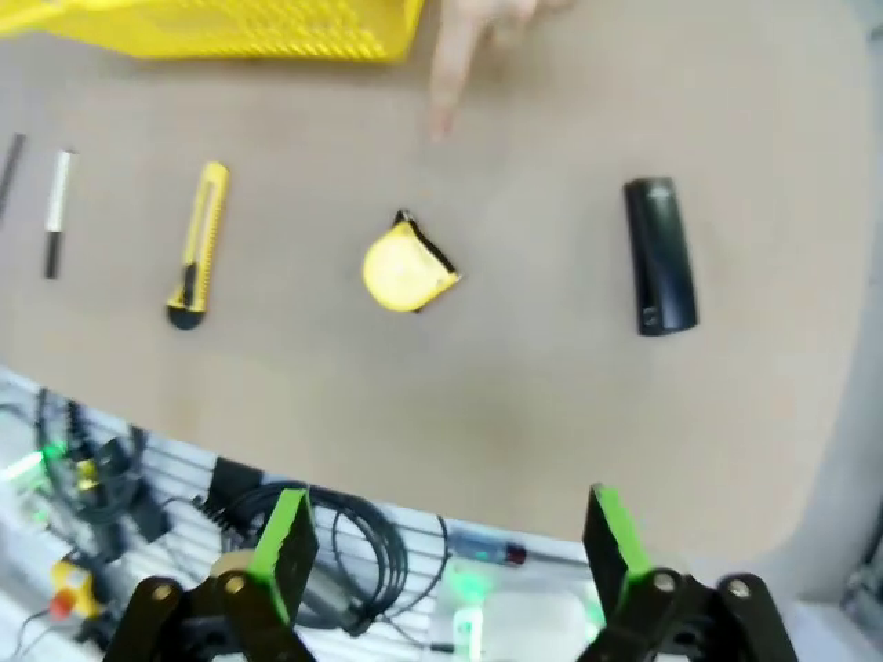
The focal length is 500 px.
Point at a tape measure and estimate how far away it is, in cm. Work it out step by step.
Pixel: (407, 269)
Edges: (378, 240), (431, 302)
Apparent size = √((431 - 378)² + (302 - 240)²) = 82 px
True size ≈ 5.9 cm
Distance = focal length · true size / apparent size = 500 · 5.9 / 82 = 36.0 cm
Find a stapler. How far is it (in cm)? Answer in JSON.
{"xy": [658, 254], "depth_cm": 31.7}
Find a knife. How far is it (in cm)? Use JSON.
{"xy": [199, 243], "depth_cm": 38.4}
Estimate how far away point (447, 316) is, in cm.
38.1
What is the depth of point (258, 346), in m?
0.398
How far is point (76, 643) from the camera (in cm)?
59.9
